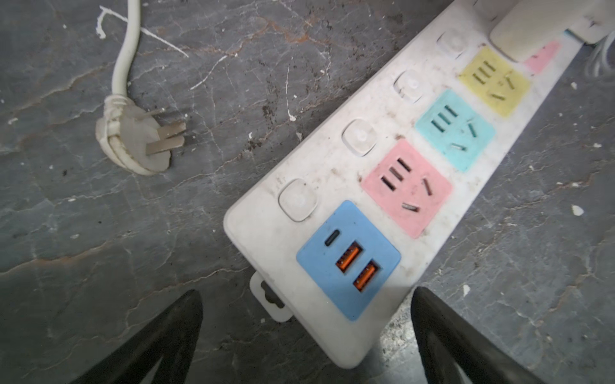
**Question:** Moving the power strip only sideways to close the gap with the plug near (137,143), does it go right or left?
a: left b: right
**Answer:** a

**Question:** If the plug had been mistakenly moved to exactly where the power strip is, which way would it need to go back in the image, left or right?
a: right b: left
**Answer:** b

